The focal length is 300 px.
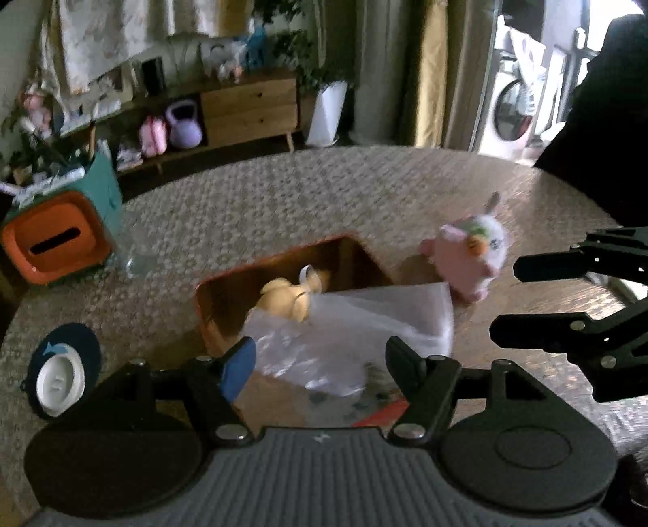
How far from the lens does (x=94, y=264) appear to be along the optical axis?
0.38 metres

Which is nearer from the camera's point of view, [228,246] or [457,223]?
[457,223]

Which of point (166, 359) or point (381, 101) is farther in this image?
point (381, 101)

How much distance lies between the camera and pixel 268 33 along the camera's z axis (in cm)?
133.5

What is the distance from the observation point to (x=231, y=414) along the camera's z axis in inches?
2.61

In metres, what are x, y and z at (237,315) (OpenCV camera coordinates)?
(-0.095, 0.050, 0.330)

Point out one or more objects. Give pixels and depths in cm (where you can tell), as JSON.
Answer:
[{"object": "white cap", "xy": [61, 377]}, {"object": "red tin box", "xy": [203, 308], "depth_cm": 28.1}, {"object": "clear plastic bag", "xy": [357, 328]}, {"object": "yellow plush toy", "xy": [284, 300], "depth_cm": 27.7}]

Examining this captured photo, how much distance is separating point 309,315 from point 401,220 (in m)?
0.27

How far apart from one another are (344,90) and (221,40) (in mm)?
789

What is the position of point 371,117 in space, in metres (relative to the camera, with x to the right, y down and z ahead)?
(0.300, -0.932, 1.666)

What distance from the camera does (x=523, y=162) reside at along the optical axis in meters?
1.90

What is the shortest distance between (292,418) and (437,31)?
5.768 feet

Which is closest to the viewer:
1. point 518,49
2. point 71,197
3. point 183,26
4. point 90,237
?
point 71,197

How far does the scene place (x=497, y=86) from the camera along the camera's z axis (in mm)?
1372

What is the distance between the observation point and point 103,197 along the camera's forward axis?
0.34 meters

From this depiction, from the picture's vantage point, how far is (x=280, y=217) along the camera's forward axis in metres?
0.46

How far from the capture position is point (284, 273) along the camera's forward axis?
32.8 centimetres

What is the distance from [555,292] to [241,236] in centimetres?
47.8
